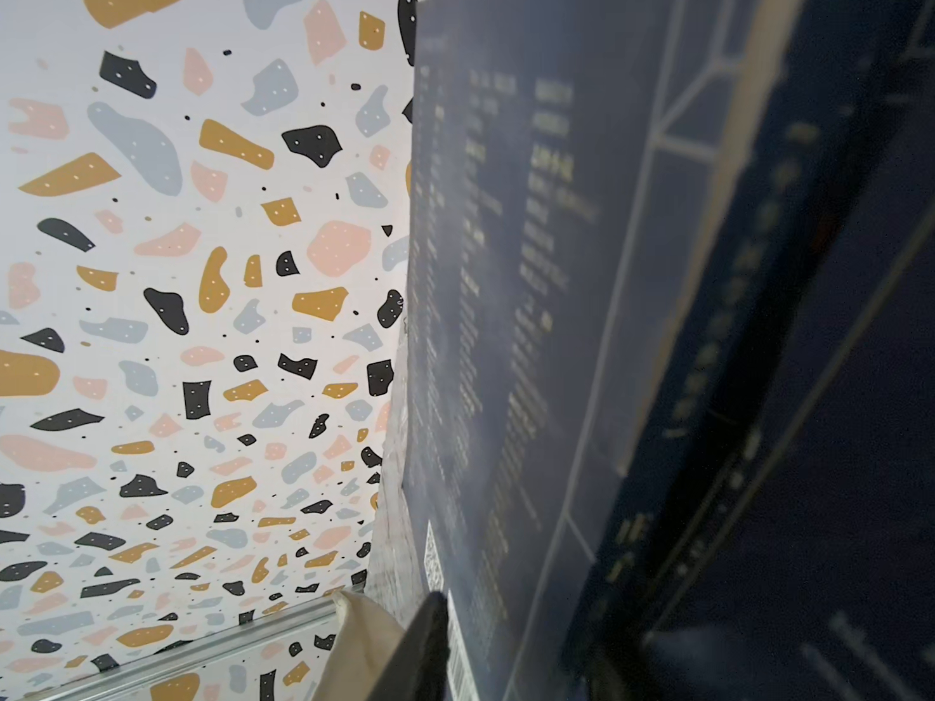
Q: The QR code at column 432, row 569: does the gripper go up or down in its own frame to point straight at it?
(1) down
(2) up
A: (1) down
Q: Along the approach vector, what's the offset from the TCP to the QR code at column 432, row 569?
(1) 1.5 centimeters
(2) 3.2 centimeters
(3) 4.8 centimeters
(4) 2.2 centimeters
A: (3) 4.8 centimeters
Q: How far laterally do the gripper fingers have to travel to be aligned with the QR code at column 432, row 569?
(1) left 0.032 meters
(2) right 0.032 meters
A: (1) left 0.032 meters
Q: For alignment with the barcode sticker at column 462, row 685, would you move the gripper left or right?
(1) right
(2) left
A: (2) left
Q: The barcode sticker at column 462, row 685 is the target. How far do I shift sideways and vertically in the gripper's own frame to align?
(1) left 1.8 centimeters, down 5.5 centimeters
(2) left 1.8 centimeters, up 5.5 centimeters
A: (1) left 1.8 centimeters, down 5.5 centimeters
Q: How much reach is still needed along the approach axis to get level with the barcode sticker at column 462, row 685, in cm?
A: 1.6 centimeters.
